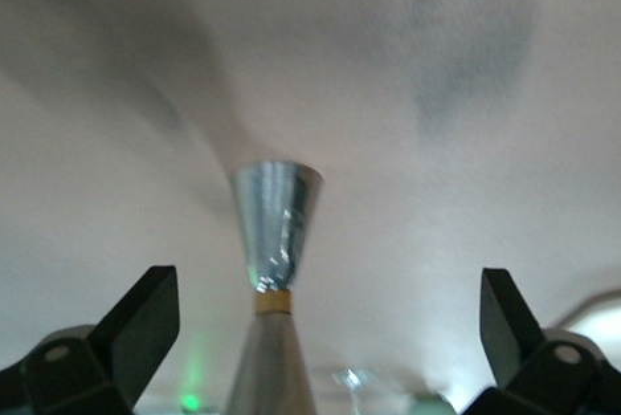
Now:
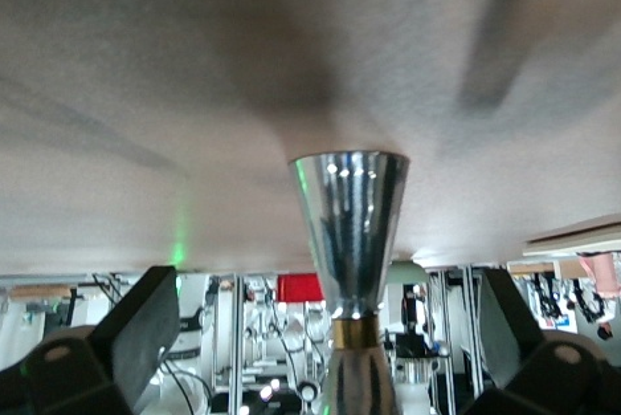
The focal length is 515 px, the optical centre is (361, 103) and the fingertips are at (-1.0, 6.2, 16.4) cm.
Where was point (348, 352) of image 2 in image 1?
[257, 320]
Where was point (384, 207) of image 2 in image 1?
[296, 213]
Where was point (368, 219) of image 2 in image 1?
[282, 220]
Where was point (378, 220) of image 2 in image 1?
[288, 225]
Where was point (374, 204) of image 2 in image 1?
[286, 211]
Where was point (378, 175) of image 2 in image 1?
[288, 183]
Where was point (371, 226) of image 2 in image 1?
[285, 229]
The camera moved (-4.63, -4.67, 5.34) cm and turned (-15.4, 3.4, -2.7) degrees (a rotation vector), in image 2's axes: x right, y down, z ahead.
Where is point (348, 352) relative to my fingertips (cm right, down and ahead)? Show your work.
Same point in image 1: (257, 320)
Lens distortion: small
With the camera's turn undone = (257, 320) rotated by (15.4, -3.4, 2.7) degrees = (227, 167)
Disparity in y = 167 - 352 = -185 px
Pixels from centre = 167 - 103 = 64 px
Depth = (focal length * move down - pixels from centre * move ahead) / disparity = (515 * (-4.67) - 64 * 5.34) / (-185) = (-2405.05 - 341.76) / (-185) = -2746.81 / (-185) = 14.8 cm
Right of the camera = (x - centre x) * depth / focal length = (348 - 361) * 14.8 / 515 = -0.4 cm
Down from the camera = (y - centre y) * depth / focal length = (352 - 103) * 14.8 / 515 = 7.2 cm
From the fingertips = (right, down, depth) - fingertips = (-0.4, 7.2, 14.8) - (-1.0, 6.2, 16.4) = (0.6, 1.0, -1.6) cm
Between the fingers? yes
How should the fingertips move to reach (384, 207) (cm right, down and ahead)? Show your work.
Same point in image 1: (296, 213)
Lens distortion: small
With the camera's turn undone = (296, 213) rotated by (15.4, -3.4, 2.7) degrees = (264, 69)
Disparity in y = 69 - 207 = -138 px
Pixels from centre = 69 - 103 = -34 px
Depth = (focal length * move down - pixels from centre * move ahead) / disparity = (515 * (-4.67) - (-34) * 5.34) / (-138) = (-2405.05 - (-181.56)) / (-138) = -2223.49 / (-138) = 16.1 cm
Right of the camera = (x - centre x) * depth / focal length = (384 - 361) * 16.1 / 515 = 0.7 cm
Down from the camera = (y - centre y) * depth / focal length = (207 - 103) * 16.1 / 515 = 3.3 cm
From the fingertips = (right, down, depth) - fingertips = (0.7, 3.3, 16.1) - (-1.0, 6.2, 16.4) = (1.7, -2.9, -0.3) cm
Between the fingers? no
